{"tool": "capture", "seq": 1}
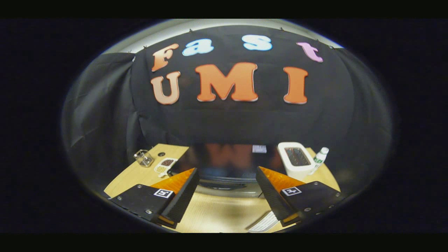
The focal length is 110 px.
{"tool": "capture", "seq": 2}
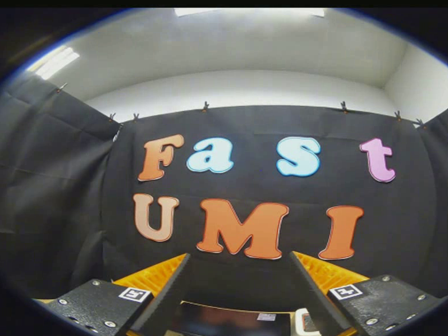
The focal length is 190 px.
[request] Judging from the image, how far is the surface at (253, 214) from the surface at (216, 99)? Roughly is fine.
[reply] 1547 mm
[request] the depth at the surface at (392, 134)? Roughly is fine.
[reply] 684 mm
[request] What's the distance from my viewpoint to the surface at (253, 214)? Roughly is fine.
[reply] 772 mm
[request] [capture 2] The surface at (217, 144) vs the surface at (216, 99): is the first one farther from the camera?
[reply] No
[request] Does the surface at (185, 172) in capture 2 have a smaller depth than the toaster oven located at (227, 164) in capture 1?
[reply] No
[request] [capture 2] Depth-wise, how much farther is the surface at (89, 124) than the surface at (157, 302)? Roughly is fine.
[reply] 883 mm
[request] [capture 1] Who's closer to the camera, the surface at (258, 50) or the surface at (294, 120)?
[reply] The surface at (258, 50)
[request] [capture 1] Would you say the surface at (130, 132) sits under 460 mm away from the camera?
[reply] No
